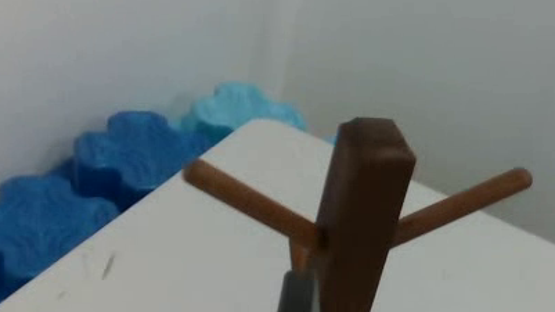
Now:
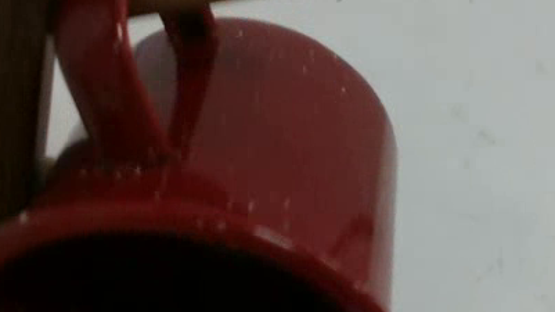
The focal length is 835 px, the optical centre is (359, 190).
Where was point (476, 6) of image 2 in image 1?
[449, 280]
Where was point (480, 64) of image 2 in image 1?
out of view
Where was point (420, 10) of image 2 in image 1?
[414, 295]
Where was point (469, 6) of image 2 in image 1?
[444, 281]
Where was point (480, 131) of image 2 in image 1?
out of view
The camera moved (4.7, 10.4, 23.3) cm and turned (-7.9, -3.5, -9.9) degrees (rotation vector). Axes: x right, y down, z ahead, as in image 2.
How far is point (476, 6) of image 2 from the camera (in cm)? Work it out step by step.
Same point in image 1: (449, 280)
Lens distortion: small
With the camera's turn undone = (449, 280) rotated by (7.9, 3.5, 9.9) degrees = (493, 184)
Shift in y = 184 - 6 = 178 px
Pixels from centre = 184 - 190 = -6 px
Depth = (focal length × move down - pixels from centre × move ahead) / shift = (835 × 10.4 - (-6) × 23.3) / 178 = (8684 - (-139.8)) / 178 = 8823.8 / 178 = 49.6 cm
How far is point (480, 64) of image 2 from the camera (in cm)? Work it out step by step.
Same point in image 1: out of view, so can't triangulate
Depth by eye ≈ 46.1 cm
